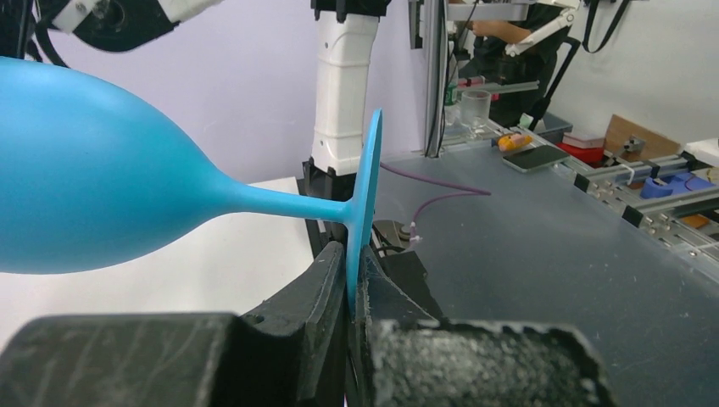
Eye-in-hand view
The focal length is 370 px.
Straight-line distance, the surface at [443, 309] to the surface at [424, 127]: 47.8 cm.
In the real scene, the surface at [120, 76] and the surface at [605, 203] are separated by 91.0 cm, point to point.
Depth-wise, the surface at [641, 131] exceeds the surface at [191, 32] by 152.7 cm.
